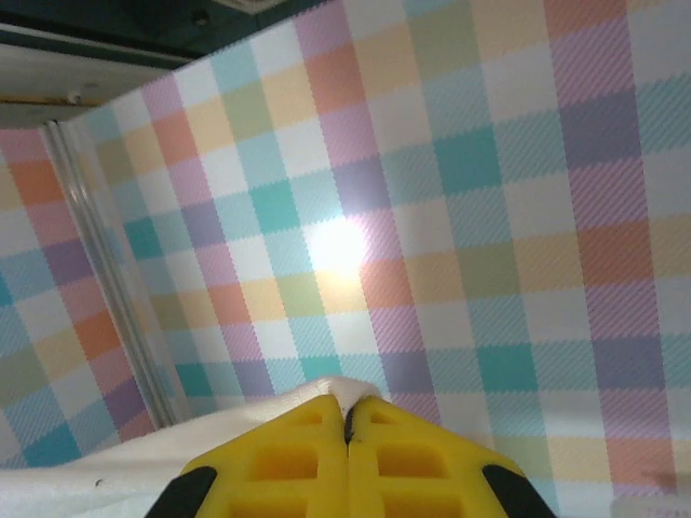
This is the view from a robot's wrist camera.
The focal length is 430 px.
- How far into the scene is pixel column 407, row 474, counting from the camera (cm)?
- I'd say 7.3 centimeters.
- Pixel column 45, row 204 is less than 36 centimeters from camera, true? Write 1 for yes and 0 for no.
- 0
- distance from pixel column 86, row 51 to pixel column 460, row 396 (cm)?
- 295.3 centimeters
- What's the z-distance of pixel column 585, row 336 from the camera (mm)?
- Approximately 646 millimeters.
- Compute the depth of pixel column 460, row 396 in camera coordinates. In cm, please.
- Maybe 75.3 centimeters.
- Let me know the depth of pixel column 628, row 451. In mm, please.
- Around 672 millimeters.
